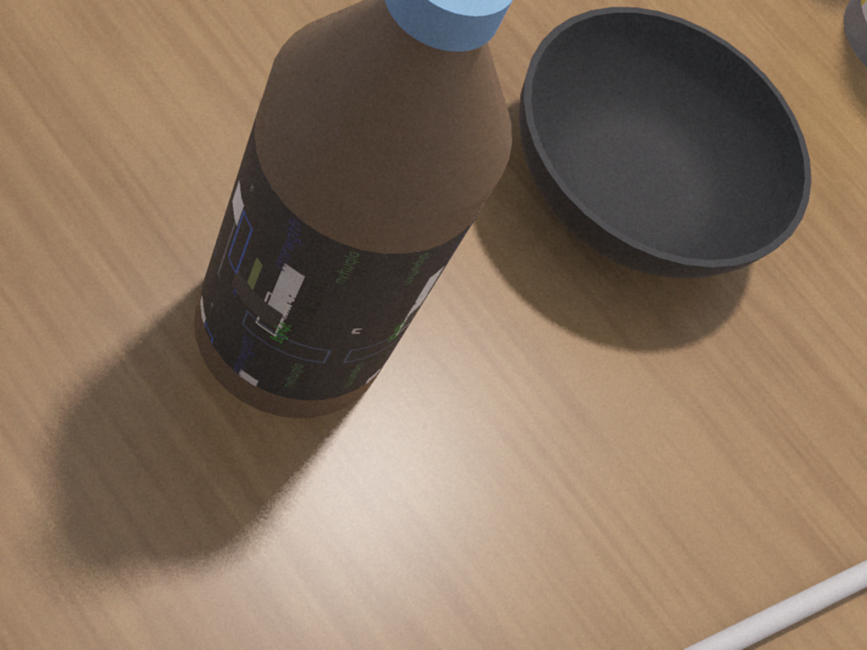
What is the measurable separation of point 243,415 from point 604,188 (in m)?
0.19

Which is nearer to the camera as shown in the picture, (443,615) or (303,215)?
(303,215)

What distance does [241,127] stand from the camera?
0.50 meters

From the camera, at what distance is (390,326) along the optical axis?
0.40 meters

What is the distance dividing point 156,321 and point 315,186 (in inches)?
5.25

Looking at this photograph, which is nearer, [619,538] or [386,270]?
[386,270]

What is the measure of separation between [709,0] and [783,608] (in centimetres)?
29.8

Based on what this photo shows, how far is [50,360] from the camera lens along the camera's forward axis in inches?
17.02

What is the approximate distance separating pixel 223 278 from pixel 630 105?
226mm

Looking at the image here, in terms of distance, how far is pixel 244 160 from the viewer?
376 millimetres

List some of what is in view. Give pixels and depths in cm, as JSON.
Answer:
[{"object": "bottle", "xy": [351, 199], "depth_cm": 33.8}]

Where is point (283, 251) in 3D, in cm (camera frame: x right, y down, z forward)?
(-4.3, -2.1, 36.9)

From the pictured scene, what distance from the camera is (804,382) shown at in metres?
0.53

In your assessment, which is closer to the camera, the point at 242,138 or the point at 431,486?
the point at 431,486

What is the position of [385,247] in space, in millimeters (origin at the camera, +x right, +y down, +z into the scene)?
(-13, -21, 354)

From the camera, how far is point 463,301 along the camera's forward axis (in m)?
0.49

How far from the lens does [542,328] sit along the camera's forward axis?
500mm

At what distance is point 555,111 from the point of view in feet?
1.77
